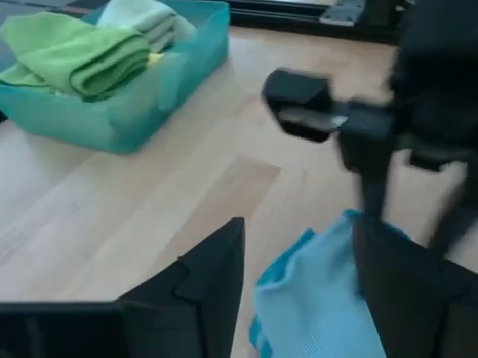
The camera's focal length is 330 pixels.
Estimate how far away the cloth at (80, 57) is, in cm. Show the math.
True size ≈ 13.7 cm
Edges: (10, 45), (143, 68)
Apparent size = √((143 − 10)² + (68 − 45)²) = 135 px
Distance = focal length × true size ÷ apparent size = 330 × 13.7 ÷ 135 = 33.5 cm
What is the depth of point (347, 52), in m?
0.455
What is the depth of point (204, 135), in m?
0.349
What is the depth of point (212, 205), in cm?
28.1
